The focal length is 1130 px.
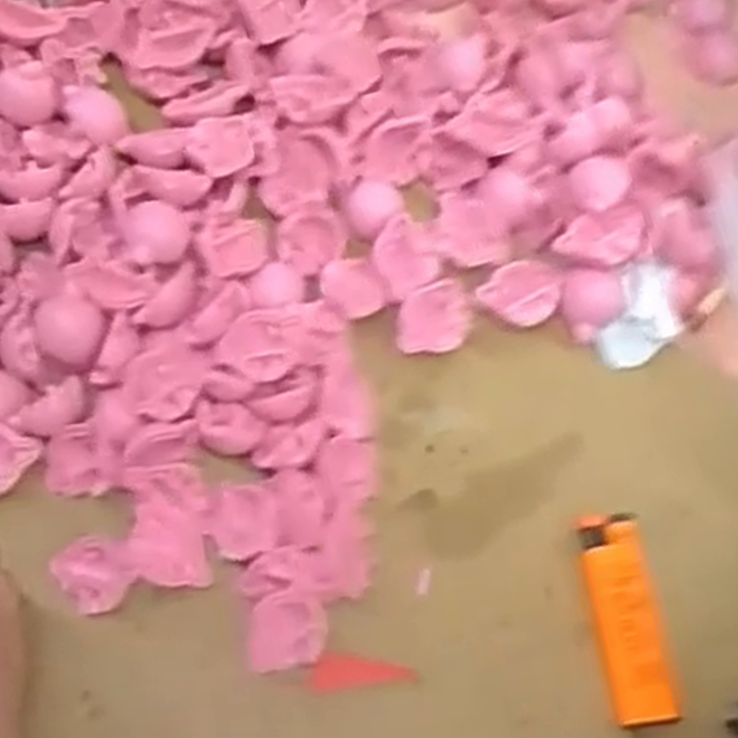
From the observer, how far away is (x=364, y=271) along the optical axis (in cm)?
48.7

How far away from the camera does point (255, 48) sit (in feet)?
1.706

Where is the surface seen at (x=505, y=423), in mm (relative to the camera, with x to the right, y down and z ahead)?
(58, 23, 484)

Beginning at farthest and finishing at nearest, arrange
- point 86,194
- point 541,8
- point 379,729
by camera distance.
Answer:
point 541,8
point 86,194
point 379,729

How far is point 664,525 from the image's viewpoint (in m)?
0.466

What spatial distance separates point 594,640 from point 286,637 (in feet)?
0.393

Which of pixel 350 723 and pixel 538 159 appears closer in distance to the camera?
pixel 350 723

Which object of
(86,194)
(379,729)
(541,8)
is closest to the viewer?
(379,729)

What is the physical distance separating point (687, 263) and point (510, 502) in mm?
135

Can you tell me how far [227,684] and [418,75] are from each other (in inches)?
11.30

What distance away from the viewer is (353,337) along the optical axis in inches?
18.73

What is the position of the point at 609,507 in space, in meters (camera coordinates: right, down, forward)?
(0.098, 0.057, 0.469)

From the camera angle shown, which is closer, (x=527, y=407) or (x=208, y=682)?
(x=208, y=682)

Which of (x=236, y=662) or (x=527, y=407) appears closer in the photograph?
(x=236, y=662)

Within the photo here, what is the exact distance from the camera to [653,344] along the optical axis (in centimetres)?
49.6

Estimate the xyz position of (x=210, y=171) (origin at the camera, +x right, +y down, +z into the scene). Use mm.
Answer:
(-68, -84, 481)

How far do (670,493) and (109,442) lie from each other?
229 mm

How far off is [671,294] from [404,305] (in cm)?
12.2

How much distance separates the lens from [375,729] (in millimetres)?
426

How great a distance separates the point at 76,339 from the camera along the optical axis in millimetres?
442

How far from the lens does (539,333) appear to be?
1.630 feet

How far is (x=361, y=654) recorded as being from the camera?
1.432 feet

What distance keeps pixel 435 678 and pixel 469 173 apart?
0.224 metres
